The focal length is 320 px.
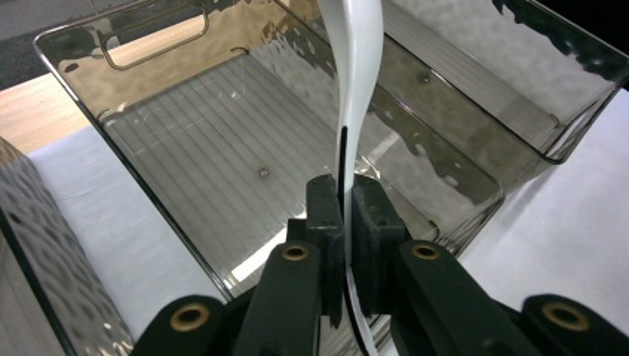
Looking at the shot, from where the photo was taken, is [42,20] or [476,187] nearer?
[476,187]

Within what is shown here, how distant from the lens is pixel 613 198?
0.288 metres

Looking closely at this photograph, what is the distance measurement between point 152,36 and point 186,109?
6.0 cm

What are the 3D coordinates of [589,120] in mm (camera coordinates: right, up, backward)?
(192, 40, -223)

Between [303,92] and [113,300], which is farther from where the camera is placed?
[303,92]

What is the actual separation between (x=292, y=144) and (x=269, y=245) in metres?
0.088

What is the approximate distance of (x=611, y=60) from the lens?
0.870ft

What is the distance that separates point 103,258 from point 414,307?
220 mm

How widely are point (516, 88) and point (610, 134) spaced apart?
0.337ft

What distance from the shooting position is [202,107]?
0.277m

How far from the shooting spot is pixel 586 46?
0.273 meters

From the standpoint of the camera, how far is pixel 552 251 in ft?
0.838

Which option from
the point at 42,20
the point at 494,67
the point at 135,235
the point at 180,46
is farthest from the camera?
the point at 42,20

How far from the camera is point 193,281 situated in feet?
0.694

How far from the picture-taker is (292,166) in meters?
0.260

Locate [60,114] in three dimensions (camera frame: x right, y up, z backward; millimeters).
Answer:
(-217, 54, -272)

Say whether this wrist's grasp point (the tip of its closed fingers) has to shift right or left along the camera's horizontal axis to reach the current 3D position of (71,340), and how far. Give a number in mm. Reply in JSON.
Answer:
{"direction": "left", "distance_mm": 105}

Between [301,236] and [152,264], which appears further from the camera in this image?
[152,264]

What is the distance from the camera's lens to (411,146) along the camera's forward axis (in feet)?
0.722

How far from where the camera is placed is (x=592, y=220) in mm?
274

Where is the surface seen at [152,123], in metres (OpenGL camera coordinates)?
(-0.133, 0.045, -0.262)

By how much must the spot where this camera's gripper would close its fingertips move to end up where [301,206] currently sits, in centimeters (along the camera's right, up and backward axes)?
(-1.9, -1.4, -13.1)

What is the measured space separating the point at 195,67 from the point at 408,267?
0.289 metres

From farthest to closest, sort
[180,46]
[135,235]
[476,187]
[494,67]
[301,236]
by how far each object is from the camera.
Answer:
1. [494,67]
2. [180,46]
3. [135,235]
4. [476,187]
5. [301,236]

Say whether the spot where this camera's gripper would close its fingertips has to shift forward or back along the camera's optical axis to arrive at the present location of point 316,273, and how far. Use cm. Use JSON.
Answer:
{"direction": "back", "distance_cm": 5.1}

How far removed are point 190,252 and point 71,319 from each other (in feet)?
0.281

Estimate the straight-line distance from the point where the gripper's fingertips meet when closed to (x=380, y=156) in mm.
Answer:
148
